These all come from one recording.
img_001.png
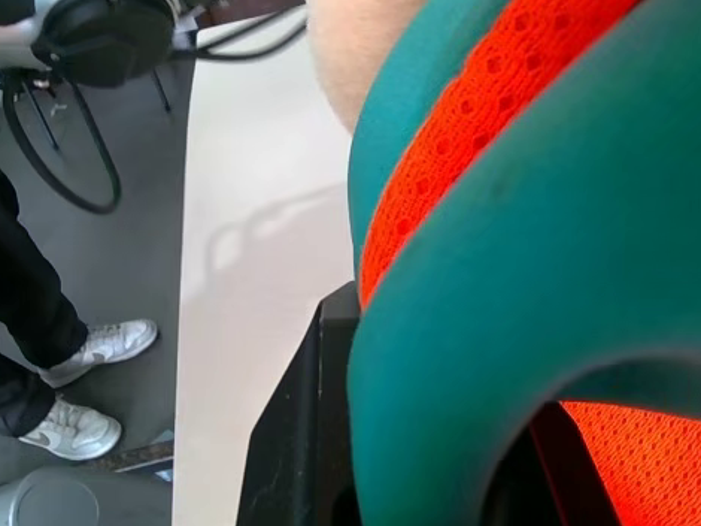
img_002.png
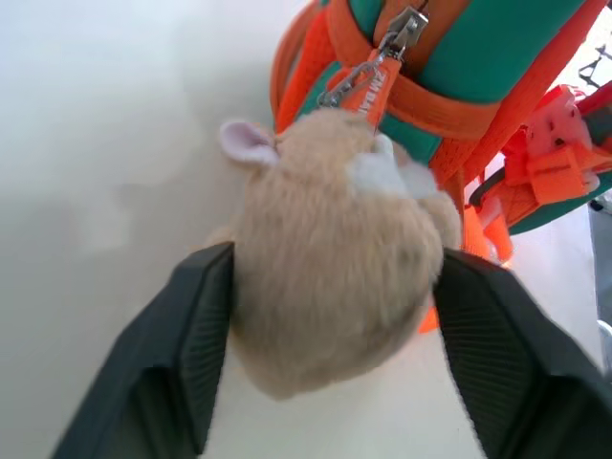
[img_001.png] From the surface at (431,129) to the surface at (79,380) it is 1.224 m.
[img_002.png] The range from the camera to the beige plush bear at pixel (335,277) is 0.081 m.
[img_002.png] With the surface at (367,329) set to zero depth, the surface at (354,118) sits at 0.028 m.
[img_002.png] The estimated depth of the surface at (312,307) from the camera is 0.081 m.
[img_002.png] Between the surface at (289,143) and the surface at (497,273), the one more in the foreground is the surface at (497,273).
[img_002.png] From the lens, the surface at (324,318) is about 0.081 m away.
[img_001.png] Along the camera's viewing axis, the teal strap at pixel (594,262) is 0.051 m out.
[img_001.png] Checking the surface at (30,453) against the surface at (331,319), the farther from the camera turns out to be the surface at (30,453).
